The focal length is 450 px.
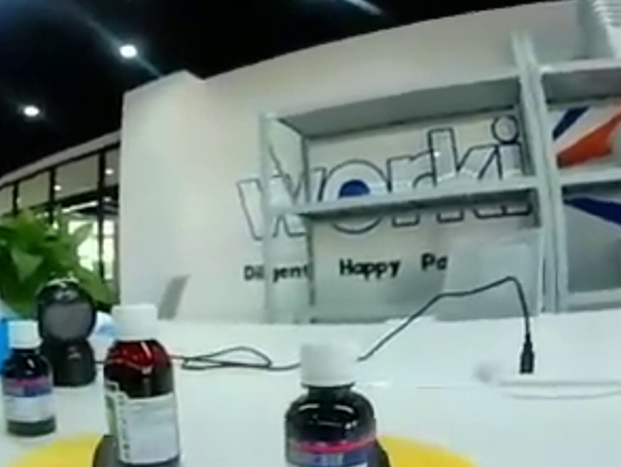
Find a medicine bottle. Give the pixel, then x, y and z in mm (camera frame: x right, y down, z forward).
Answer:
[328,440], at (11, 101, 203)

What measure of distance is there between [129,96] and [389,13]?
2303 millimetres

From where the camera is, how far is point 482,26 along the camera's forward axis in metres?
2.568

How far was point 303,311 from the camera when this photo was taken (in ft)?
9.282

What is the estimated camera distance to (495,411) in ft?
1.172

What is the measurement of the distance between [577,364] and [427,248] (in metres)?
2.232

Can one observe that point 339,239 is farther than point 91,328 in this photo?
Yes

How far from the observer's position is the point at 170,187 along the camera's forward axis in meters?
3.274

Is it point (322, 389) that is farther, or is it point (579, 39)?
point (579, 39)

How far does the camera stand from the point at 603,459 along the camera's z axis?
0.713ft

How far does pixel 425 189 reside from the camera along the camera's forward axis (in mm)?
2151

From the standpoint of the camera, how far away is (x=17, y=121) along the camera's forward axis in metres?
4.072

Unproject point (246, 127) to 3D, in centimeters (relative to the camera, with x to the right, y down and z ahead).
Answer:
(-47.4, -79.4, 327.3)

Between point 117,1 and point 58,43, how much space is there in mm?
748

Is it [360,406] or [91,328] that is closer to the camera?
[360,406]

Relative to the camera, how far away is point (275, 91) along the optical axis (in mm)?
3192

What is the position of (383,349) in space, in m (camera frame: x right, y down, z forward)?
(0.126, 0.195, 0.735)

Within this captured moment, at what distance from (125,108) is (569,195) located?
11.445 feet
